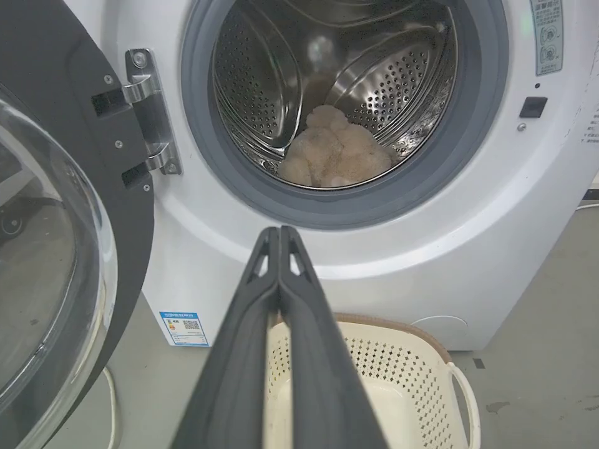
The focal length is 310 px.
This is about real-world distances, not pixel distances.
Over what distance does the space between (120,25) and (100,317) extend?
0.270 metres

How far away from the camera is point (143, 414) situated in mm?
531

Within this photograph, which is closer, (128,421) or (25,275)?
(25,275)

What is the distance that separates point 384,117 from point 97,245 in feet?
1.933

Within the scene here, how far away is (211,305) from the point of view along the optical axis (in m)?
0.512

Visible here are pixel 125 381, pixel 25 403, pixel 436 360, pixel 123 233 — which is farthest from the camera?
pixel 125 381

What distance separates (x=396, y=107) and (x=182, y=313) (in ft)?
1.930

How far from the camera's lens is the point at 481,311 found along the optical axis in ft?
1.661

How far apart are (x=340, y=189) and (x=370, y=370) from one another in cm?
32.7

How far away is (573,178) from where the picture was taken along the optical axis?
13.80 inches

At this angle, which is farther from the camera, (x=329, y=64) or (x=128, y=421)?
(x=329, y=64)

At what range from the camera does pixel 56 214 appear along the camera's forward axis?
9.33 inches

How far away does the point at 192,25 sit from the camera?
28.1 centimetres

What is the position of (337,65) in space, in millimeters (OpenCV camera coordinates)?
(76, -329, 622)

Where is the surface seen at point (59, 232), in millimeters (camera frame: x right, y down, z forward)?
(-208, 7, 253)

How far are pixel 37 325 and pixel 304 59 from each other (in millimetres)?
603

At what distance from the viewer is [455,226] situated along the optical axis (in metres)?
0.418

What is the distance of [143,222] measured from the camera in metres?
0.334

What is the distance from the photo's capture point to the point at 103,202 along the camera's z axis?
281 millimetres

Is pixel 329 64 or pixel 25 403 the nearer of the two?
pixel 25 403

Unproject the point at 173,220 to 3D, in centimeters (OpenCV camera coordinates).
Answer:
(-16.9, -0.5, 40.2)

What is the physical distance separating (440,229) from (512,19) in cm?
24.7

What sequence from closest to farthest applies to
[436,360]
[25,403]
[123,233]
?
1. [25,403]
2. [123,233]
3. [436,360]
